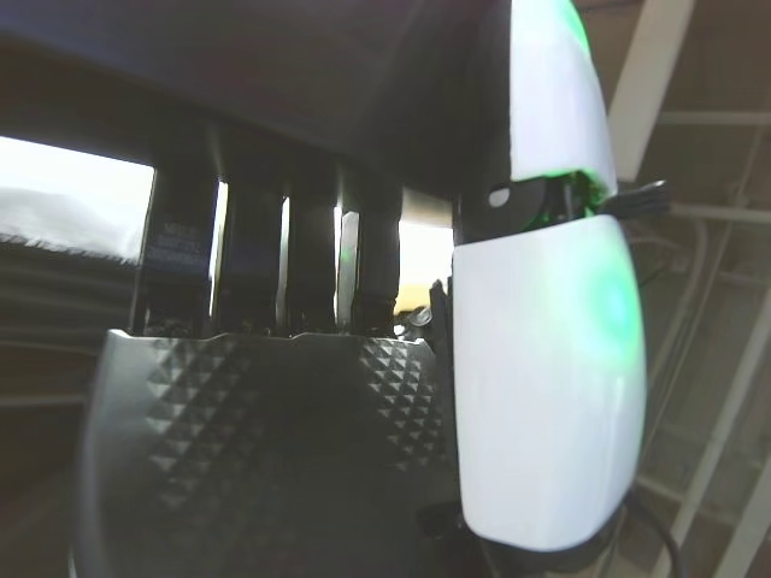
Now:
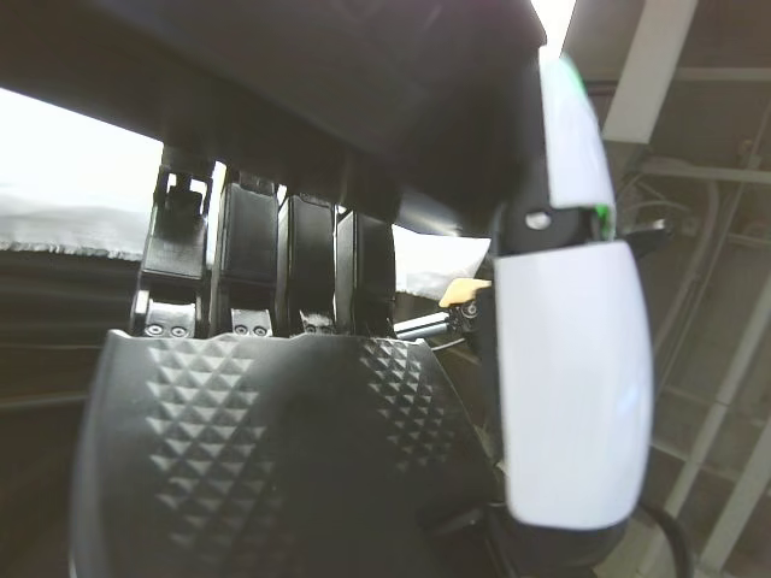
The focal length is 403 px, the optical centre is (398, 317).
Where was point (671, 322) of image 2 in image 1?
[664, 358]
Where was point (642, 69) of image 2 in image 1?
[629, 110]
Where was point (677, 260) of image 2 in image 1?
[668, 296]
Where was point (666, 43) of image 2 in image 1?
[652, 87]
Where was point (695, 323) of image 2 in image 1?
[688, 360]
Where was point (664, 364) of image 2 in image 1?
[658, 401]
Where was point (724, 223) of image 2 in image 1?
[714, 260]
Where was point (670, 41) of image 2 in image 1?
[655, 85]
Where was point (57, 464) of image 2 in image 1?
out of view
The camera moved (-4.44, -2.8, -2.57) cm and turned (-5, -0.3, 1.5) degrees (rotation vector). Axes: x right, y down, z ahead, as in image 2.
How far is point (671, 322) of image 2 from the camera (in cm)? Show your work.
Match in image 1: (664, 358)
Lens distortion: small
Without the rotation = (664, 358) rotated by (5, 0.3, -1.5) degrees = (666, 316)
Shift in y = 316 - 322 = -6 px, too small to triangulate
Depth ≈ 201.3 cm
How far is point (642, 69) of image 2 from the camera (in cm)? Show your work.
Match in image 1: (629, 110)
Lens distortion: too large to triangulate
Depth ≈ 169.3 cm
